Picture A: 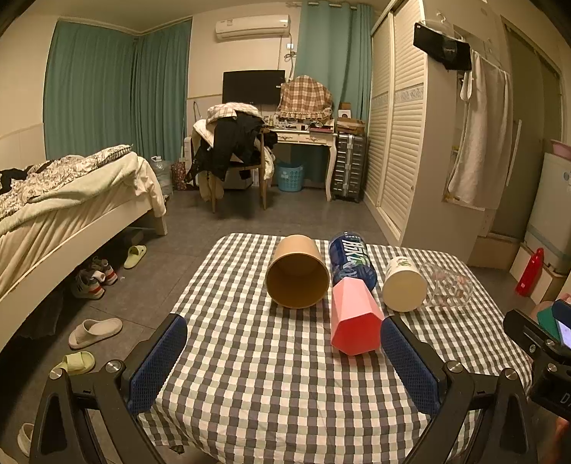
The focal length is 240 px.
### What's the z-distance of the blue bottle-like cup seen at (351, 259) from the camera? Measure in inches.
13.0 inches

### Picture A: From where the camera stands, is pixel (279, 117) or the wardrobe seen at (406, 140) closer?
The wardrobe seen at (406, 140)

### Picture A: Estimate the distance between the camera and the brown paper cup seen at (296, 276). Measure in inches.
14.7 inches

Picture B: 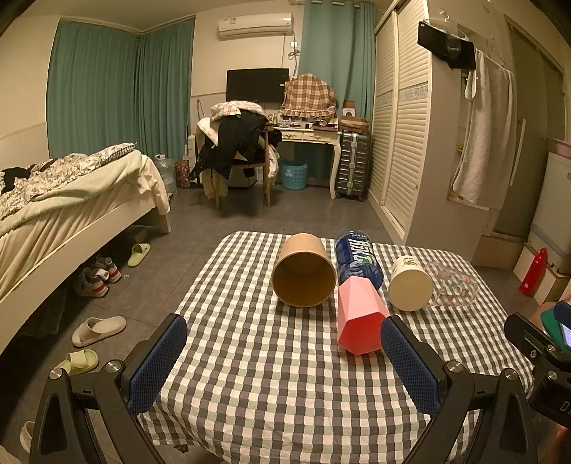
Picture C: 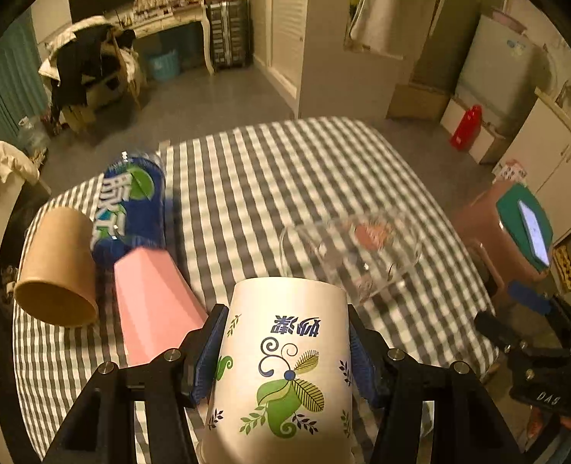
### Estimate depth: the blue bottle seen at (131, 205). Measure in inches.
5.9 inches

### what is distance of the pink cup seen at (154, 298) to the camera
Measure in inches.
4.8 inches

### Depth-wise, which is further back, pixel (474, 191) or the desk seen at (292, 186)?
Pixel (474, 191)

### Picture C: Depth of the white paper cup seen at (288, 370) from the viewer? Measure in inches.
2.5 inches

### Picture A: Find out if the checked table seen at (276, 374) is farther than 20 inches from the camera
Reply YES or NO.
NO

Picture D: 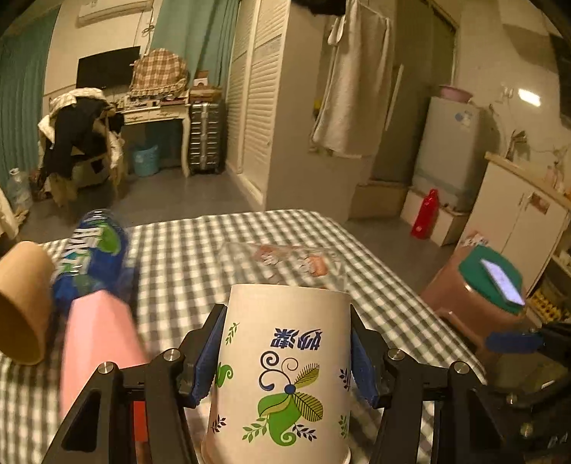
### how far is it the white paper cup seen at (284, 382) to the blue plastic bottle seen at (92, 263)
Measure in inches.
6.4 inches

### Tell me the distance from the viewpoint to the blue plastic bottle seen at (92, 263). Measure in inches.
5.2 inches

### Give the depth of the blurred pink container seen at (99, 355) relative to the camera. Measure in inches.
3.1 inches

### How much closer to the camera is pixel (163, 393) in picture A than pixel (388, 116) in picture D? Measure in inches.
45.1 inches

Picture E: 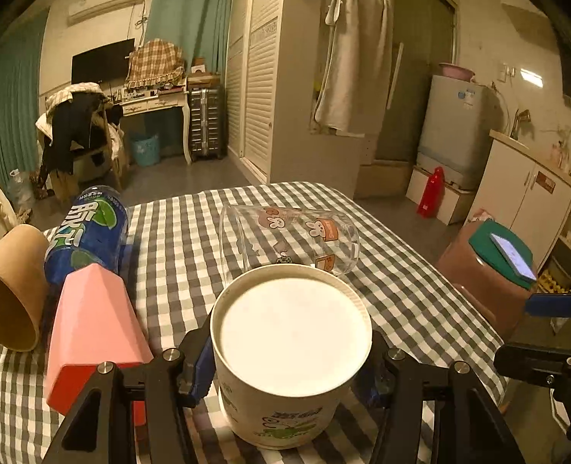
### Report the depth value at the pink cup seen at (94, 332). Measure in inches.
2.8 inches

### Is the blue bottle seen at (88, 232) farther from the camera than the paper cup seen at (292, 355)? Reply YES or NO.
YES

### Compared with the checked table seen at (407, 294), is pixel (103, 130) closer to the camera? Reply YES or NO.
NO

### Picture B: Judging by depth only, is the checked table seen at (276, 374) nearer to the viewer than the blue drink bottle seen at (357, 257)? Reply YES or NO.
YES

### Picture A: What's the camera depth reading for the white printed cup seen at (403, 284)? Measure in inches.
12.0 inches

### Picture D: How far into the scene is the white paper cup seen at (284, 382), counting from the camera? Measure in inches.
2.4 inches

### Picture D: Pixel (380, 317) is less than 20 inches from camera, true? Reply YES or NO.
YES

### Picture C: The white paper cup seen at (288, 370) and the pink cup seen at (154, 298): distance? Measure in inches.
3.9 inches

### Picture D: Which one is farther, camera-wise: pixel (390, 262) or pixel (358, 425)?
Pixel (390, 262)

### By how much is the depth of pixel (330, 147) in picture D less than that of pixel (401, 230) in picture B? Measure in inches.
11.3 inches

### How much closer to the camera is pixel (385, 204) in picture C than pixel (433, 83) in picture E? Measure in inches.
39.0 inches

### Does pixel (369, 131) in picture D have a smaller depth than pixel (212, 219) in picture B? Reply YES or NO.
YES

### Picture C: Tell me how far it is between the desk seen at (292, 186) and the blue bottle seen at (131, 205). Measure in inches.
6.3 inches

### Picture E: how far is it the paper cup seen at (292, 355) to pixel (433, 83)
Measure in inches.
77.7 inches

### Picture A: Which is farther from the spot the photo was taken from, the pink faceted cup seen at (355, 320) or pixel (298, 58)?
Pixel (298, 58)

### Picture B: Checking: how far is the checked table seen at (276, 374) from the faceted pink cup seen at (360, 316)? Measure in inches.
4.3 inches

